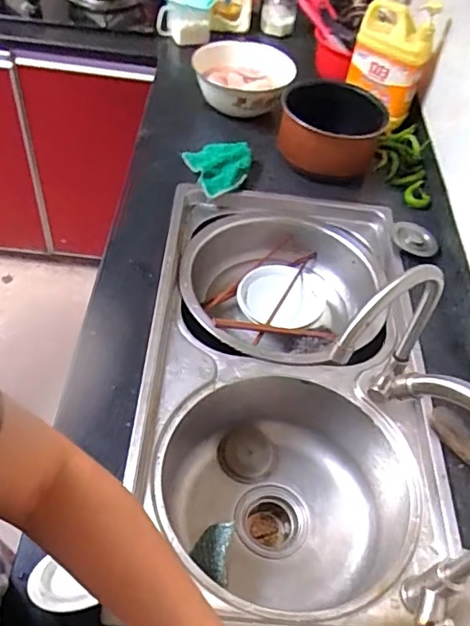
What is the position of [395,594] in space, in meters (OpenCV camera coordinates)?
(0.178, 0.314, 0.577)

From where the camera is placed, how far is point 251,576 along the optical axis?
71.3 cm

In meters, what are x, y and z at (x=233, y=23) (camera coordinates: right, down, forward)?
(-0.006, -0.733, 1.440)

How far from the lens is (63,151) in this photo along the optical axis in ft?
5.171

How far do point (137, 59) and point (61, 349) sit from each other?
3.227ft

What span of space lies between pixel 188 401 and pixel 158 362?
0.071m

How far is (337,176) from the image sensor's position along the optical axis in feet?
3.463

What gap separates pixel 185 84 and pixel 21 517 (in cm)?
118.5

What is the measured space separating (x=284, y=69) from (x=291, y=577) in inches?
39.91

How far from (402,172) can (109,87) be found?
0.779 metres

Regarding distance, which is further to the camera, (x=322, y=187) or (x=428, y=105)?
(x=428, y=105)

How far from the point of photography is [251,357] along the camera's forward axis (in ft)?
2.600

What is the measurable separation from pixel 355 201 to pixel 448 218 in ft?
0.581

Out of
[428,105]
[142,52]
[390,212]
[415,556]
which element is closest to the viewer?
[415,556]

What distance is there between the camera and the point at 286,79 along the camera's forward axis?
1200 mm

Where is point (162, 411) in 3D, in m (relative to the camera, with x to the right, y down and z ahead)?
(-0.096, 0.132, 0.703)

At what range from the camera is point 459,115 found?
1161 millimetres

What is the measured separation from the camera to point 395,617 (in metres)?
0.558

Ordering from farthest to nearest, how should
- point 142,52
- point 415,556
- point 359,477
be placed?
point 142,52 > point 359,477 > point 415,556

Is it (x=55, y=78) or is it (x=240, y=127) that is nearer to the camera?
(x=240, y=127)

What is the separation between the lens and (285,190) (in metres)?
1.060

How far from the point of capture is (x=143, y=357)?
0.749 m

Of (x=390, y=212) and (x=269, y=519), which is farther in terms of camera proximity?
(x=390, y=212)
